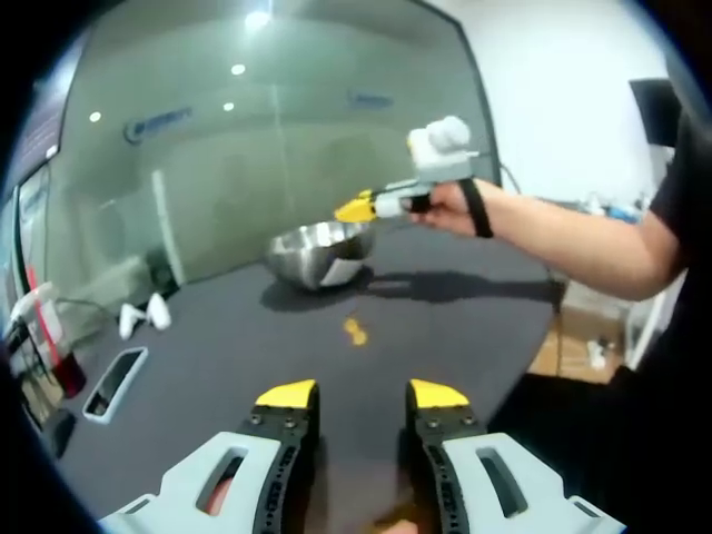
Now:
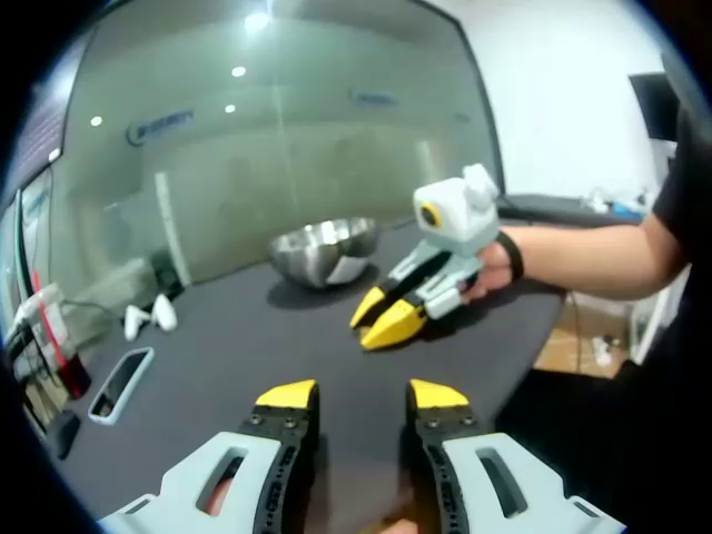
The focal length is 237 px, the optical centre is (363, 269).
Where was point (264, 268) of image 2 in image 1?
[257, 269]
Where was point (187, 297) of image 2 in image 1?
[181, 296]
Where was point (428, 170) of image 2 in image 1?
hidden
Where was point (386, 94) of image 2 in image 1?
[384, 95]
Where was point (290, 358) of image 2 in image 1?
[285, 360]
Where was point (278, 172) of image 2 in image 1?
[274, 172]
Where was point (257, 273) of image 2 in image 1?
[251, 273]
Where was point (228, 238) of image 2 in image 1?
[223, 237]
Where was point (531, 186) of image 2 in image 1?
[530, 190]
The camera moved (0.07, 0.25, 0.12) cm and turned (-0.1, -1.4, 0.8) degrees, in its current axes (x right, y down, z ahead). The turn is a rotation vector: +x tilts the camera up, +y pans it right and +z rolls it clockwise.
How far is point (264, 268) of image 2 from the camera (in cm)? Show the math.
In image 1: (257, 269)
Lens distortion: too large to triangulate
Depth by eye ≈ 59.0 cm
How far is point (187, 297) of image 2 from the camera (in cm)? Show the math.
In image 1: (181, 296)
Lens distortion: too large to triangulate
Depth by eye ≈ 48.3 cm
